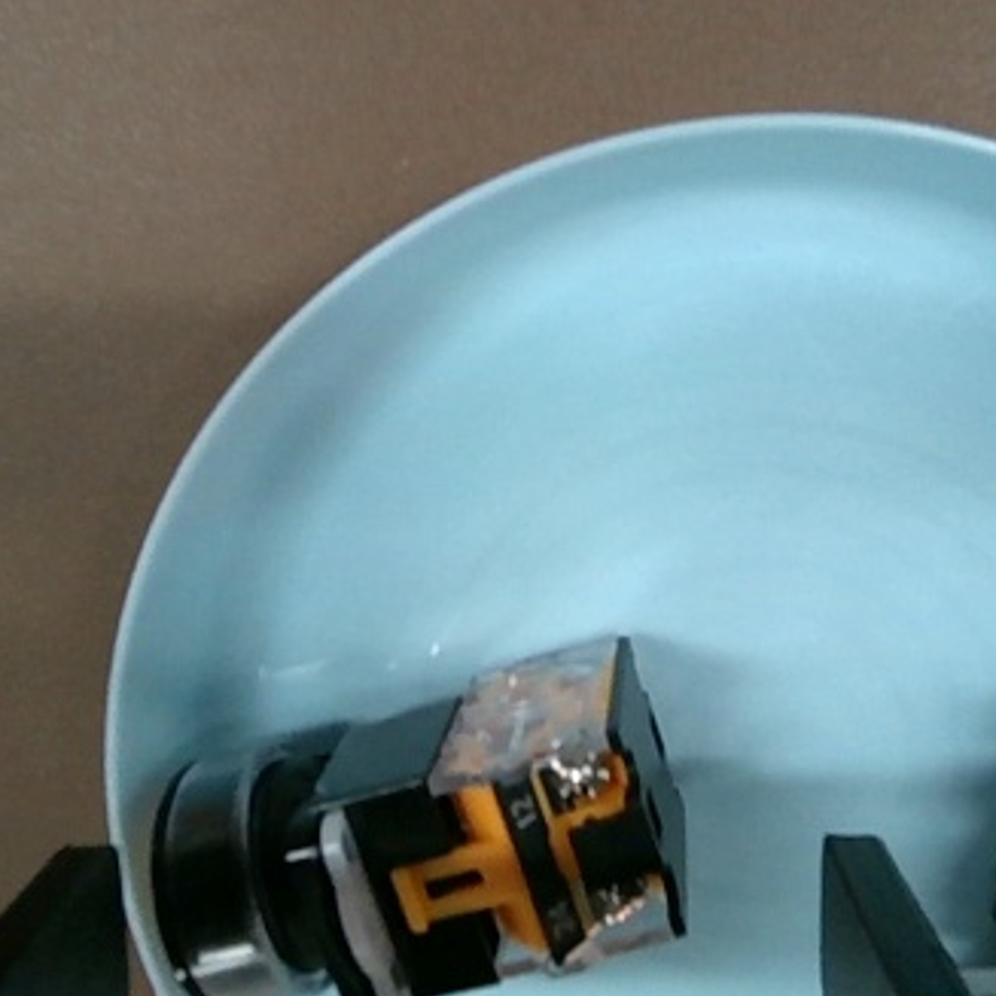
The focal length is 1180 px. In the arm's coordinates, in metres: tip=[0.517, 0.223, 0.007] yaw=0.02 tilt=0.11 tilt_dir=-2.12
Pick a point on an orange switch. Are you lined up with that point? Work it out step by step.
Orange switch: at (437, 869)
Spot straight below the gripper: (480, 864)
Offset right in the image: about -0.004 m
Offset up in the image: about 0.010 m
Image right, in the arm's axes = (cos(yaw), sin(yaw)) = (cos(0.02), sin(0.02)) = (1.000, 0.020)
Image up, in the arm's axes = (-sin(yaw), cos(yaw)) = (-0.020, 1.000)
Move = offset right * image right + offset up * image up = -0.004 * (1.000, 0.020) + 0.010 * (-0.020, 1.000) = (-0.004, 0.010) m
Target = tip + move = (0.517, 0.223) + (-0.004, 0.010) = (0.513, 0.233) m
Distance to move = sqrt((-0.004)^2 + 0.010^2) = 0.011 m
Lined up (within 0.02 m)? 0.011 < 0.02, so yes
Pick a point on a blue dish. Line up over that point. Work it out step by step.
Blue dish: at (790, 281)
Spot straight below the gripper: (480, 864)
Offset right in the image: about 0.044 m
Offset up in the image: about 0.079 m
Image right, in the arm's axes = (cos(yaw), sin(yaw)) = (cos(0.02), sin(0.02)) = (1.000, 0.020)
Image up, in the arm's axes = (-sin(yaw), cos(yaw)) = (-0.020, 1.000)
Move = offset right * image right + offset up * image up = 0.044 * (1.000, 0.020) + 0.079 * (-0.020, 1.000) = (0.042, 0.080) m
Target = tip + move = (0.517, 0.223) + (0.042, 0.080) = (0.559, 0.303) m
Distance to move = sqrt(0.042^2 + 0.080^2) = 0.090 m
Lined up before moving (within 0.02 m)? 0.090 >= 0.02, so no
